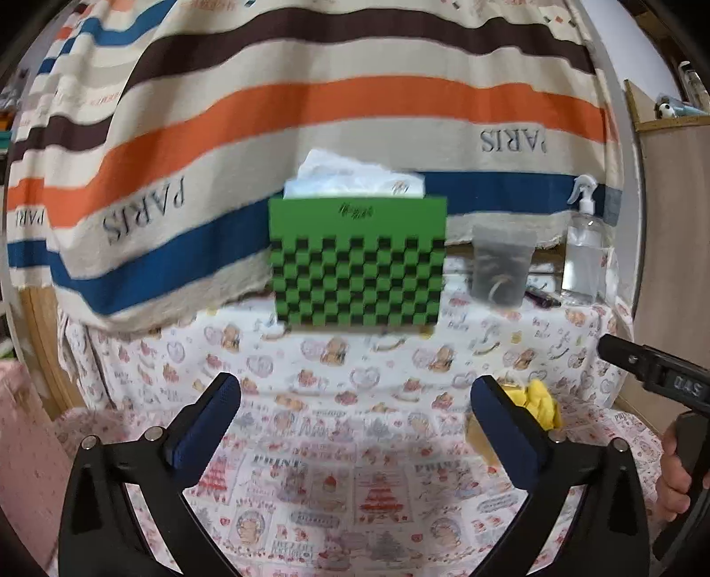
Operator: At which pixel can you see any box, and how far away, in mm?
Robot: column 538, row 406, 277 mm
